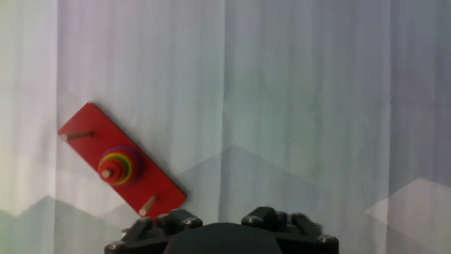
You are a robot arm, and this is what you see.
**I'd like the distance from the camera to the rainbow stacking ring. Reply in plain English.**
Looks like 372 mm.

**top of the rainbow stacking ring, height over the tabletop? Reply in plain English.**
Its top is 69 mm up.

